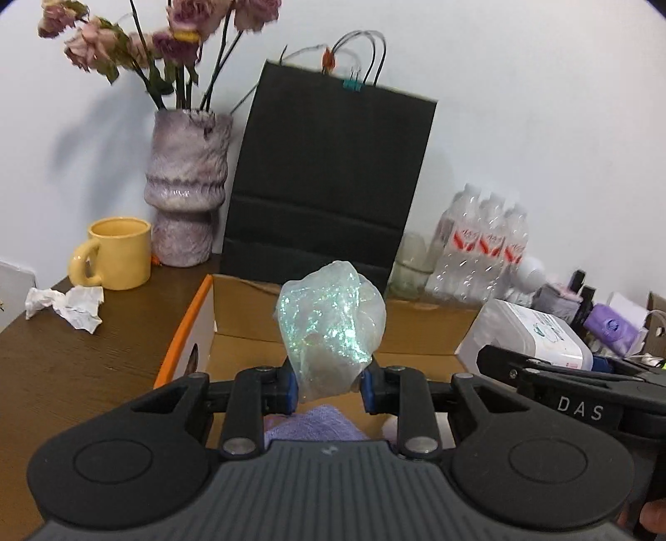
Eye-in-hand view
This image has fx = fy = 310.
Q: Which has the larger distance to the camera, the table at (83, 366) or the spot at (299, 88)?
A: spot at (299, 88)
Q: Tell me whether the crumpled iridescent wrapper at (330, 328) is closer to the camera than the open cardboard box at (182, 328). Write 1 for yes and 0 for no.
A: 1
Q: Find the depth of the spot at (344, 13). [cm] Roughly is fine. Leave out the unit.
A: 39
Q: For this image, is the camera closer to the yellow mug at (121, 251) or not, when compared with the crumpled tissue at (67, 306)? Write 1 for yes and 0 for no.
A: 0
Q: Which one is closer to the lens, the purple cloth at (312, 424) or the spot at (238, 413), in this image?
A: spot at (238, 413)
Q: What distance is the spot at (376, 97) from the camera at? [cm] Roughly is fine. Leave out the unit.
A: 38
